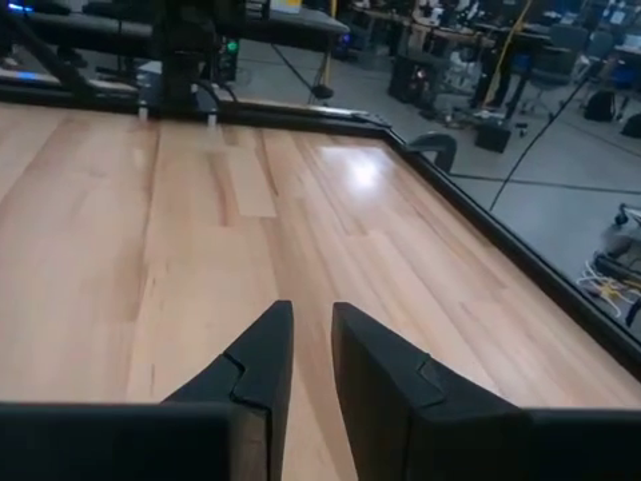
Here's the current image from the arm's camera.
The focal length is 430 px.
**Question:** please estimate depth for the point at column 425, row 234
A rough figure will do.
**Answer:** Maybe 0.52 meters.

**Question:** Give me the range from the camera to the point at column 572, row 54. A rough figure will do.
**Answer:** The depth is 4.31 meters.

**Question:** Camera-to-point at column 247, row 131 range? A rough figure will do.
**Answer:** I'd say 0.70 meters.

